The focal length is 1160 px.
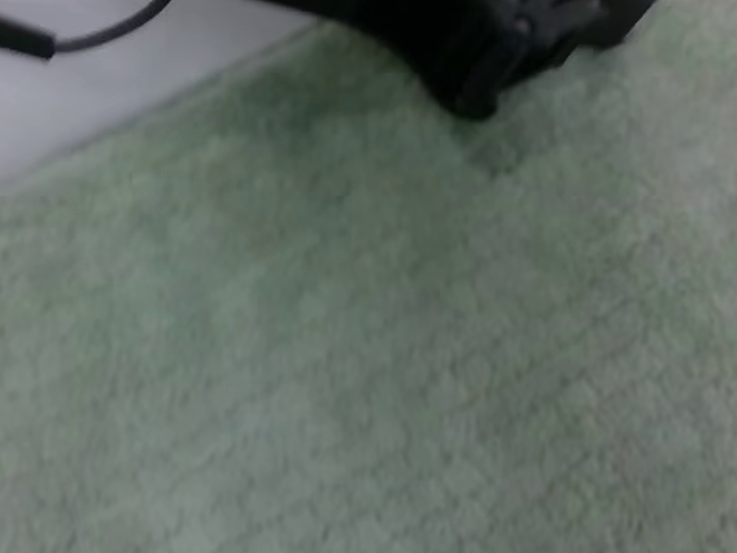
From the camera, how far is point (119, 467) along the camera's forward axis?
256mm

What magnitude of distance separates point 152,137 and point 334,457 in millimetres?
95

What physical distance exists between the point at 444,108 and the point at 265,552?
0.118 meters

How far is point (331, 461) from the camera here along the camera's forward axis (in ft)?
0.843

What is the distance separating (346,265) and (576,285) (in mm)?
54

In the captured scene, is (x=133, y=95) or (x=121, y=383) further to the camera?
(x=133, y=95)

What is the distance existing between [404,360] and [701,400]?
0.067 metres

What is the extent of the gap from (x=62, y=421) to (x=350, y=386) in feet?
0.214

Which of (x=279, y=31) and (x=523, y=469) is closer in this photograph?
(x=523, y=469)

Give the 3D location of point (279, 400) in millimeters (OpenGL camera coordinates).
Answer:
(-20, -28, -262)

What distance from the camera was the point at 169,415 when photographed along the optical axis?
26.1 centimetres

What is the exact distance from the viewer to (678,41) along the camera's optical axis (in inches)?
11.94

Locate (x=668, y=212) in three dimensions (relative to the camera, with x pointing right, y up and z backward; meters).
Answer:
(0.072, 0.015, -0.283)

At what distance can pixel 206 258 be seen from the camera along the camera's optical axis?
278 mm

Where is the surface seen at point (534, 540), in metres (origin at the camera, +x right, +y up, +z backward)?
(0.036, -0.057, -0.250)

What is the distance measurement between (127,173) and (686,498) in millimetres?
151

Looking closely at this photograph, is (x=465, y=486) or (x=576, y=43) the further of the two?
(x=576, y=43)

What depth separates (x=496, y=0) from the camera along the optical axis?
0.845 ft

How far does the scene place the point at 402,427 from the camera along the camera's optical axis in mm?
260

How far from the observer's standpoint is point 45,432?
0.258m

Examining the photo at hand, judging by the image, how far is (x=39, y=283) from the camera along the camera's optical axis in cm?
27.3
